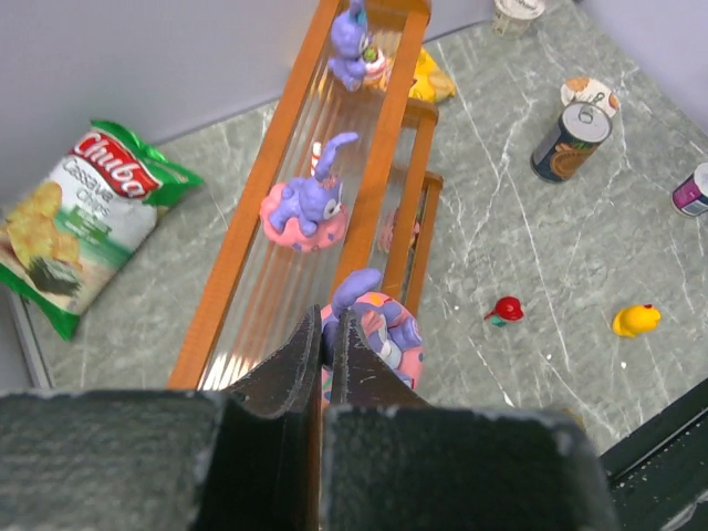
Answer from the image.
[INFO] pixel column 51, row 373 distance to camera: 54.9 cm
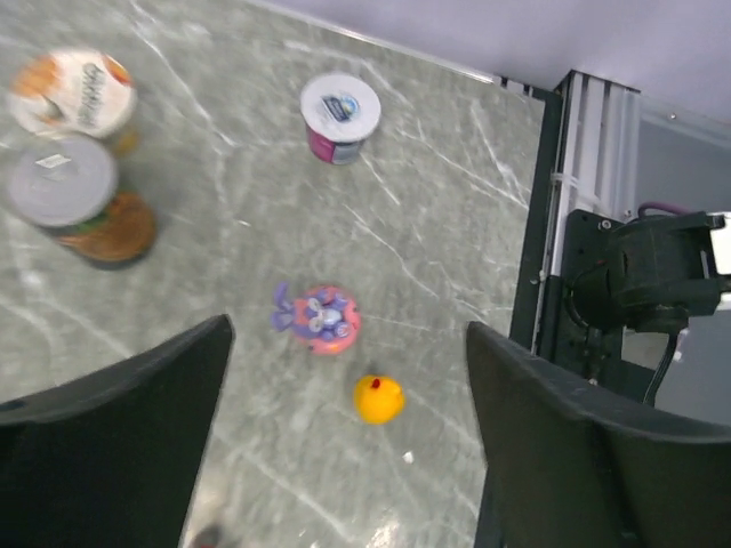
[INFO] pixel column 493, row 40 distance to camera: 53.2 cm
